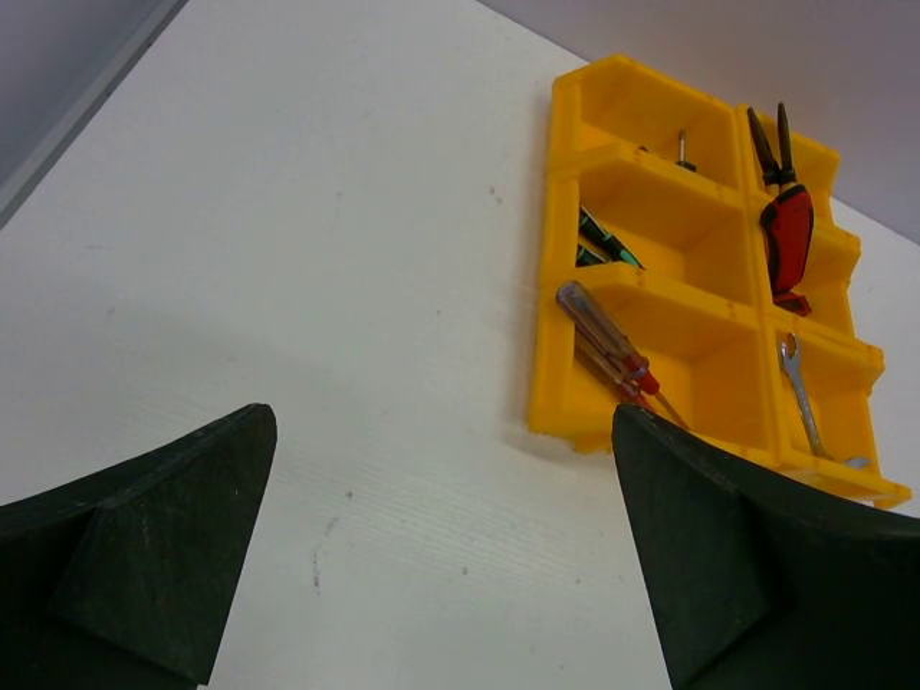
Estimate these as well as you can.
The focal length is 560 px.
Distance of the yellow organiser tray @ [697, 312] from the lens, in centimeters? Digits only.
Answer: 43.2
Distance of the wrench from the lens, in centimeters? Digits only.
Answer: 44.4
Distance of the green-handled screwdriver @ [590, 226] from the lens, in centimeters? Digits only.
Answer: 49.8
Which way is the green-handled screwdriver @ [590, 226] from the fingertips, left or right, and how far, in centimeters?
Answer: 11.8 to the right
